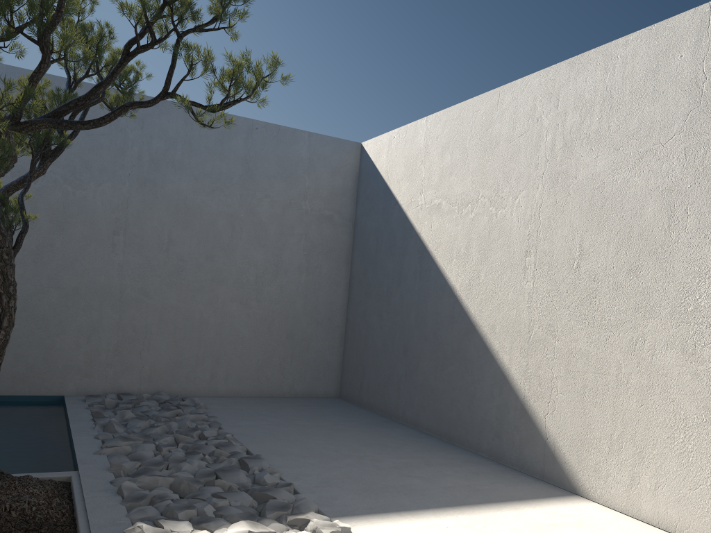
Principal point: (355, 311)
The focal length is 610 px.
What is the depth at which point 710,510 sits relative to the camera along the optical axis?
299 centimetres

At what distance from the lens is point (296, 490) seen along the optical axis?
3.33 meters

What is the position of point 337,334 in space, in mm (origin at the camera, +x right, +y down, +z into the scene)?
(-190, 256, 6601)

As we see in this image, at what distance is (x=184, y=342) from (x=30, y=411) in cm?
146

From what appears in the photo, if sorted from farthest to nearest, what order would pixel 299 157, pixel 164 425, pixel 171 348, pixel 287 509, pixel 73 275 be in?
pixel 299 157, pixel 171 348, pixel 73 275, pixel 164 425, pixel 287 509

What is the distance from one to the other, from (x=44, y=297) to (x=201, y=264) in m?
1.38

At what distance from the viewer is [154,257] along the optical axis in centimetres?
570

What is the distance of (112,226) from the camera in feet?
18.1

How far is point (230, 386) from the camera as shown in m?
6.09

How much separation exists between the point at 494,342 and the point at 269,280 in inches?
103

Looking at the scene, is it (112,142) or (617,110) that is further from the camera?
(112,142)

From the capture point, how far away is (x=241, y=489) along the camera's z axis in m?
3.26

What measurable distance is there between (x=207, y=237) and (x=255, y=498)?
11.0ft

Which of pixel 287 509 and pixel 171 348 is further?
pixel 171 348

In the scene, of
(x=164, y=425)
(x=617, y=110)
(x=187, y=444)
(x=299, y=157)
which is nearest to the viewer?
(x=617, y=110)

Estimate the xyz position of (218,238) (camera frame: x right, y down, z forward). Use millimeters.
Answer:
(-1330, -705, 5958)

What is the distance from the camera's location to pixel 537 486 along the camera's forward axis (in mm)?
3810

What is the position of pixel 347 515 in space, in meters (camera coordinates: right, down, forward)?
(-0.04, 1.00, 3.01)

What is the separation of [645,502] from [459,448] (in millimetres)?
1569

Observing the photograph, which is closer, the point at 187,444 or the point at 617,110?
the point at 617,110

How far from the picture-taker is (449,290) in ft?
16.4

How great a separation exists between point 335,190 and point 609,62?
3286 millimetres

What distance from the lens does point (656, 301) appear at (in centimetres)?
333
